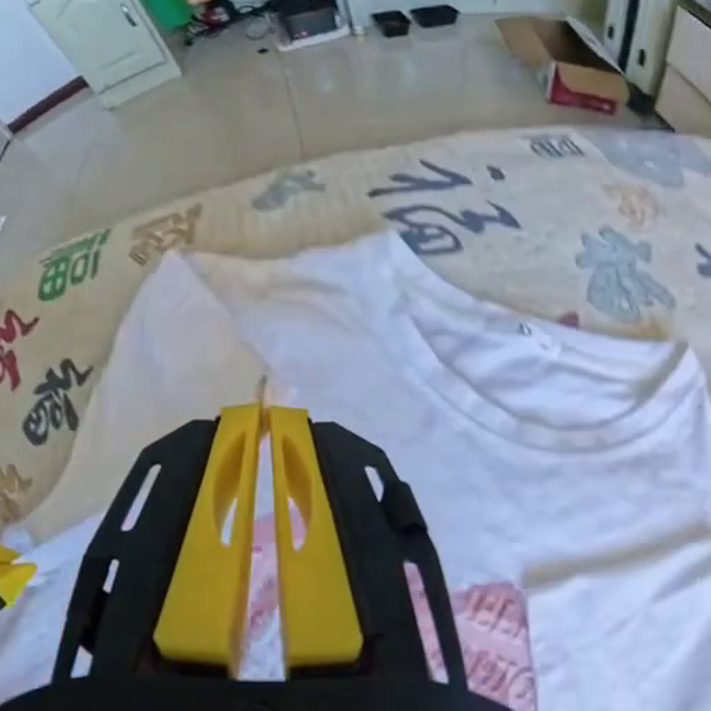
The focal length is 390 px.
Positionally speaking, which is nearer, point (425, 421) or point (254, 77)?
point (425, 421)

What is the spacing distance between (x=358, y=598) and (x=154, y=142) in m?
1.453

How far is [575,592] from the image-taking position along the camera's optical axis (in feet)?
0.560

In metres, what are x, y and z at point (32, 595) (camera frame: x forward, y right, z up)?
(0.184, -0.229, -0.171)

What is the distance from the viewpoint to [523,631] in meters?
0.166

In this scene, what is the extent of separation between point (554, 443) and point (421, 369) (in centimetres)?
8.7

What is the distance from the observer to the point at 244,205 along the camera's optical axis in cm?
32.2

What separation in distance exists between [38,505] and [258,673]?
0.203 m

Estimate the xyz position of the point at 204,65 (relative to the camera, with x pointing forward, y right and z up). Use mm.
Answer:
(1303, -529, 1202)

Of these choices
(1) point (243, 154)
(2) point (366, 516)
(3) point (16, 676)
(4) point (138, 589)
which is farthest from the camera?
(1) point (243, 154)

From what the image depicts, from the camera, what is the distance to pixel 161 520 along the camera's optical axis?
0.068 metres

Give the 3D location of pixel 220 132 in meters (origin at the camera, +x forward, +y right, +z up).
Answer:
(1.058, -0.368, 0.688)

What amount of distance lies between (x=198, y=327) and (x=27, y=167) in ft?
6.294

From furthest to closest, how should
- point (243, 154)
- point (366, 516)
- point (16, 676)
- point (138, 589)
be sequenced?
point (243, 154) > point (16, 676) > point (366, 516) > point (138, 589)

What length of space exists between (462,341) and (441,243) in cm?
7.7

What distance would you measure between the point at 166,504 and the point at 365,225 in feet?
0.836

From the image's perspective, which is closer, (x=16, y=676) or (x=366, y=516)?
(x=366, y=516)

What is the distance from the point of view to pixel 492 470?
0.203m

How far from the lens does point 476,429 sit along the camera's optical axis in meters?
0.214

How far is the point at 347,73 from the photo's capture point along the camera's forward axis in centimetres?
109.6

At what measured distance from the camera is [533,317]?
0.790ft

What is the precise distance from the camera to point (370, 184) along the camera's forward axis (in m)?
0.307

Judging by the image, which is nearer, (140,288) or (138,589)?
(138,589)
